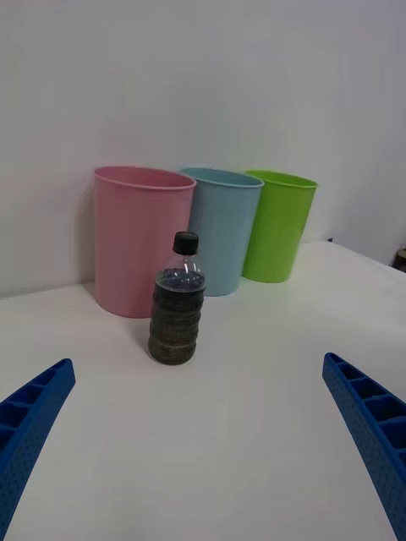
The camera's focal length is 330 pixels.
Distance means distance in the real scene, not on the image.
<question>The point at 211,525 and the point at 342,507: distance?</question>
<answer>I'd say 0.125 meters.</answer>
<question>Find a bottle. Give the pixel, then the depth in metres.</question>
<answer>177,305, 0.420 meters</answer>
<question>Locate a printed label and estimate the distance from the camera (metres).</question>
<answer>This photo doesn't show any printed label.</answer>
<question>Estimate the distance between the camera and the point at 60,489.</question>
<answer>0.290 meters.</answer>
